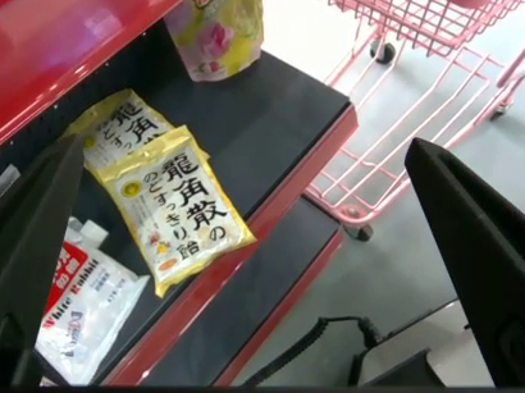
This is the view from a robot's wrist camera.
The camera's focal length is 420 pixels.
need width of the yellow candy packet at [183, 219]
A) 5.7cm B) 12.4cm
B) 12.4cm
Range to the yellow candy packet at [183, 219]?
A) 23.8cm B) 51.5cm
B) 51.5cm
